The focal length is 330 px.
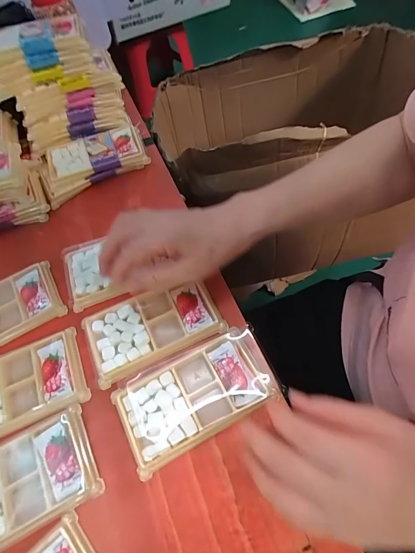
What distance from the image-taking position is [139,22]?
1235mm

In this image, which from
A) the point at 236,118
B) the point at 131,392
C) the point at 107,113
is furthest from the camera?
the point at 236,118

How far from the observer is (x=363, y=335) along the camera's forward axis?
37.5 cm

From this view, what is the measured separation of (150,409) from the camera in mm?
301

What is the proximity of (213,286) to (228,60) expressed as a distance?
572 millimetres

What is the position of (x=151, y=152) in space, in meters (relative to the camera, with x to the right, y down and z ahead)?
(-0.081, -0.180, 0.478)

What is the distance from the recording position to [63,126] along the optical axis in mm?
465

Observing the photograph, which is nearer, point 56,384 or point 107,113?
point 56,384

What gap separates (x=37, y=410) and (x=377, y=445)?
288 mm

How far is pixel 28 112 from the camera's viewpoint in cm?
42.8

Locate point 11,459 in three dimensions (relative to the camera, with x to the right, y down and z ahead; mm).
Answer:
(-174, 163, 292)

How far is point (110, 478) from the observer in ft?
0.94

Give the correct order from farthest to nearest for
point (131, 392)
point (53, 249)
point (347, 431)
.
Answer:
1. point (53, 249)
2. point (131, 392)
3. point (347, 431)

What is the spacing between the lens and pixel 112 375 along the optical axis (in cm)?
32.1

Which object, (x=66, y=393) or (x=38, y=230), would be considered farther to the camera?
(x=38, y=230)

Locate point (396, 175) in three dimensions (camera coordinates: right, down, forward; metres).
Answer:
(0.184, -0.099, 0.320)

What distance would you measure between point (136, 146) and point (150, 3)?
1109 mm

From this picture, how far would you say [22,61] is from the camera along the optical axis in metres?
0.40

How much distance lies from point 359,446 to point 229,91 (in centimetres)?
77.3

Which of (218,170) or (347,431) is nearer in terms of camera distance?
(347,431)

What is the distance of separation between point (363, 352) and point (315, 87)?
2.277 ft

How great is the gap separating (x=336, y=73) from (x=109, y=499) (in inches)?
35.71

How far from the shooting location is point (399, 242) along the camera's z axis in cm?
71.8
